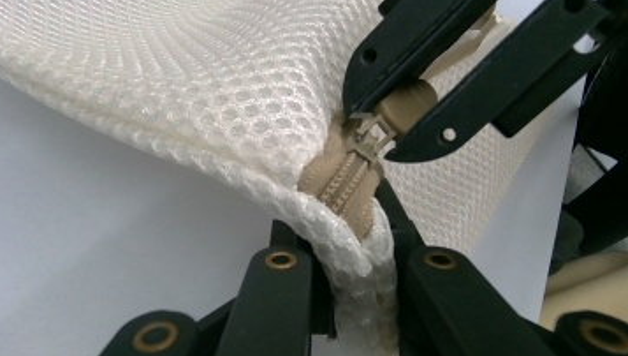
At what distance from the camera does the spot at pixel [461, 263] appear in centimetres? Reply in plain English. The depth of the spot at pixel [461, 263] is 6.6 centimetres.
which is deeper the spot at pixel [187, 300] or the spot at pixel [435, 191]
Reply in plain English. Comparing the spot at pixel [187, 300] with the spot at pixel [435, 191], the object at greater depth is the spot at pixel [435, 191].
Looking at this photo, what's the depth of the spot at pixel [71, 201] in centimetres? Reply in plain English. In camera coordinates, the spot at pixel [71, 201] has a depth of 11.9 centimetres.
